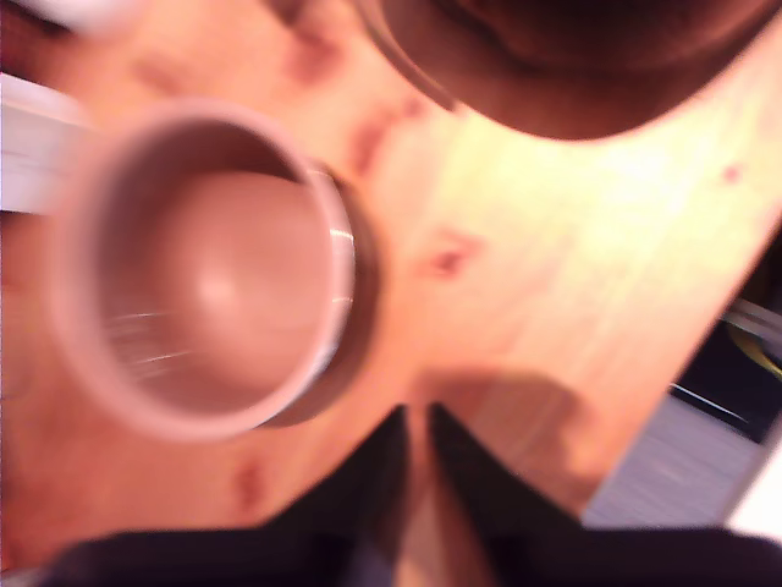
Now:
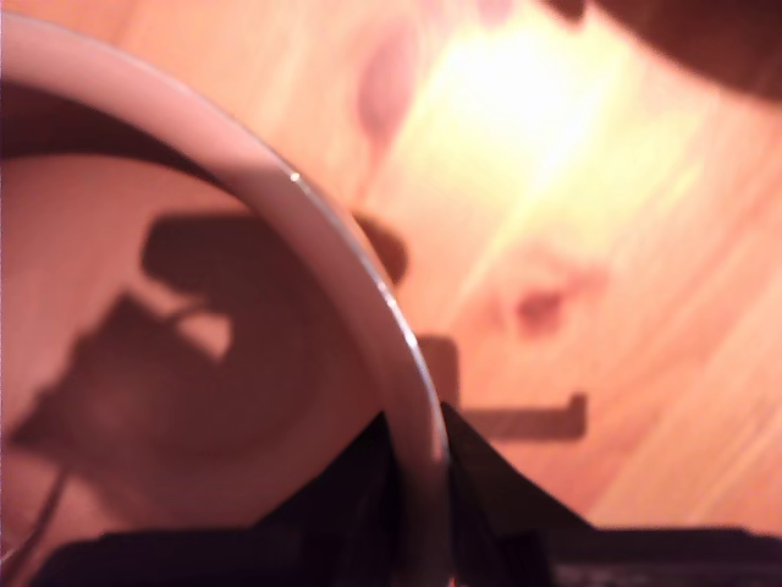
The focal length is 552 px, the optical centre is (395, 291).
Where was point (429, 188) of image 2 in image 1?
[386, 204]
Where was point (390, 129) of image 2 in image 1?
[366, 176]
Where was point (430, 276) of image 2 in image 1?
[389, 251]
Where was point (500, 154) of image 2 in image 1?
[419, 184]
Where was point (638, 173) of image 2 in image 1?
[492, 188]
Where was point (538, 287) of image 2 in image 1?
[446, 254]
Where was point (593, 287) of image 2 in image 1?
[476, 253]
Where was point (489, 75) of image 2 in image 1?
[411, 147]
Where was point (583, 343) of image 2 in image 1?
[474, 285]
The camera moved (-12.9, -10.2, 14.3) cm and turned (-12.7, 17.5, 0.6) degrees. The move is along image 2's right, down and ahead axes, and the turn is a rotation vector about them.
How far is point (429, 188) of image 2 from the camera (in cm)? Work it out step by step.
In image 1: (386, 204)
Lens distortion: small
Corrected for the turn = (386, 204) rotated by (12.7, -17.5, -0.6) degrees = (202, 63)
Parallax in x = 202 − 429 = -227 px
Pixels from centre = 202 − 395 = -193 px
Depth = (focal length × move right − pixels from centre × move ahead) / parallax = (552 × (-12.9) − (-193) × 14.3) / (-227) = (-7120.8 − (-2759.9)) / (-227) = -4360.9 / (-227) = 19.2 cm
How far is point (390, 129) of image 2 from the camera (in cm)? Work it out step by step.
In image 1: (366, 176)
Lens distortion: small
Corrected for the turn = (366, 176) rotated by (12.7, -17.5, -0.6) degrees = (176, 27)
Parallax in x = 176 − 390 = -214 px
Pixels from centre = 176 − 395 = -219 px
Depth = (focal length × move right − pixels from centre × move ahead) / parallax = (552 × (-12.9) − (-219) × 14.3) / (-214) = (-7120.8 − (-3131.7)) / (-214) = -3989.1 / (-214) = 18.6 cm
